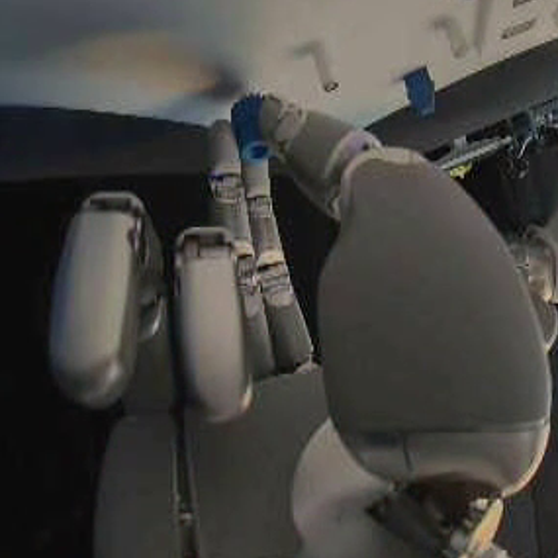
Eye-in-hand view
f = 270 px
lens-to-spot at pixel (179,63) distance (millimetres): 89
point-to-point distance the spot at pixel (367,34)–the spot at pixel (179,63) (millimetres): 89
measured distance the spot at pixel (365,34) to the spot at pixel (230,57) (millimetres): 66
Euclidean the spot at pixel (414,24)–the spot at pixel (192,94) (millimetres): 118
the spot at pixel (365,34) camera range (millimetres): 99
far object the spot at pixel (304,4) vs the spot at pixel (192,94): spot at pixel (192,94)
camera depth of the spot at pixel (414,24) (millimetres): 96
